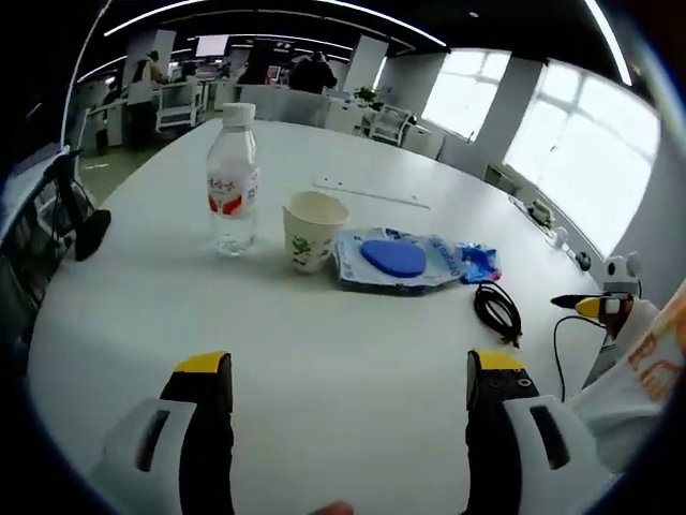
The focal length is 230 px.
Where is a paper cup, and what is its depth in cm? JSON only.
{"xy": [313, 230], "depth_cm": 22.4}
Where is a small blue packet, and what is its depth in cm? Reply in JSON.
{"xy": [478, 260], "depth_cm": 39.9}
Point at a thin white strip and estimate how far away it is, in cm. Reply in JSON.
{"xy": [370, 193], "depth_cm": 49.2}
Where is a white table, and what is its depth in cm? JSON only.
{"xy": [322, 333], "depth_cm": 21.9}
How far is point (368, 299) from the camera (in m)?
0.269
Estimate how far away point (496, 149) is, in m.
2.248
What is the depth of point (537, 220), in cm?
112.7
